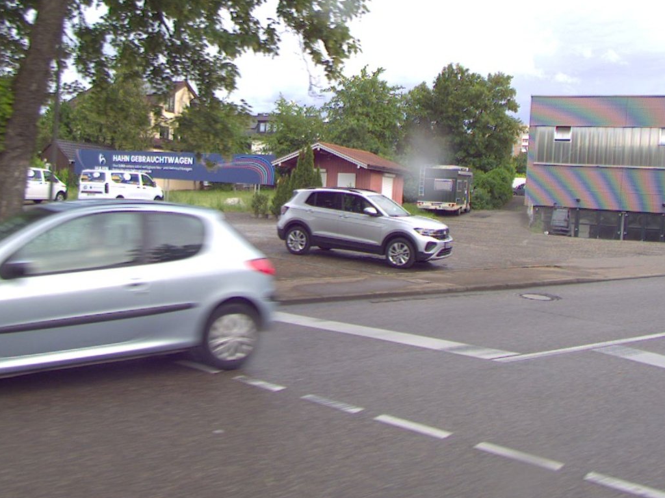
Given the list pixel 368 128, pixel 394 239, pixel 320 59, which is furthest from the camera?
pixel 368 128

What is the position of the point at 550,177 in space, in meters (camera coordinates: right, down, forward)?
(14.22, -4.56, 43.17)

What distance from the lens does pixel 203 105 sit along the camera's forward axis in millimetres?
13419

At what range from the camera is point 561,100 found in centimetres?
4257

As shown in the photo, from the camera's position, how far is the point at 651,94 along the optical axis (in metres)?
40.9

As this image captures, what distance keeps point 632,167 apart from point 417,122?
26.4 metres

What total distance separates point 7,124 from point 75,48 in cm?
381

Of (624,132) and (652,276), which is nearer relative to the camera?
(652,276)

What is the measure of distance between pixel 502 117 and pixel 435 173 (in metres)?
25.1

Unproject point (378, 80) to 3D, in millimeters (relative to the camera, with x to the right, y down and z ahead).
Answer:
(4324, -15704, 61715)

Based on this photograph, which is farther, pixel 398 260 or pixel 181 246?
pixel 398 260

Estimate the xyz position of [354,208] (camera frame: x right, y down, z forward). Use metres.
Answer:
(0.47, -0.88, 14.49)

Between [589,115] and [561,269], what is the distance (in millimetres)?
32510

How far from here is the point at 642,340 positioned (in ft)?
24.3

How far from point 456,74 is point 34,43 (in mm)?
60490

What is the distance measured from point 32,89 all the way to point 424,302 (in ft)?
21.2

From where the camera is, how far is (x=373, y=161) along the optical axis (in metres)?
28.4

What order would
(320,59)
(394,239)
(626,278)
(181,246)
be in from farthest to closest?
1. (394,239)
2. (626,278)
3. (320,59)
4. (181,246)

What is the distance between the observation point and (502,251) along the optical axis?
17.5m

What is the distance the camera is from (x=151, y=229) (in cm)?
554

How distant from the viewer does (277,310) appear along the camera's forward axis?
19.4 feet

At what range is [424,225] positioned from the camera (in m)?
14.2

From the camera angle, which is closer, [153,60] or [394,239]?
[153,60]
